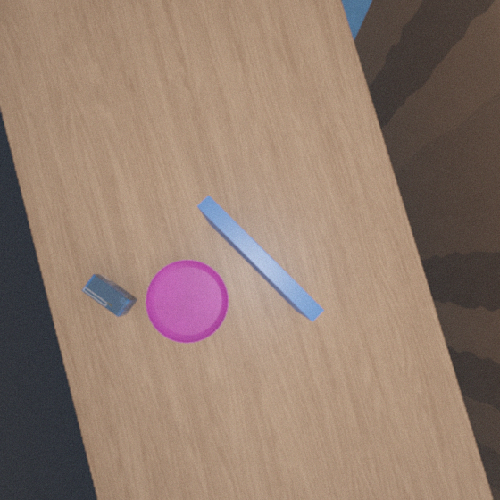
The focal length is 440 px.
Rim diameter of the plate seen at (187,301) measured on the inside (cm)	12.9
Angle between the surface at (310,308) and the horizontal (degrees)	0
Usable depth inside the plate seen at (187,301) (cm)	1.0
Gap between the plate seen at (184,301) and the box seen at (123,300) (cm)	1.5
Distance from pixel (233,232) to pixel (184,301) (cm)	20.8
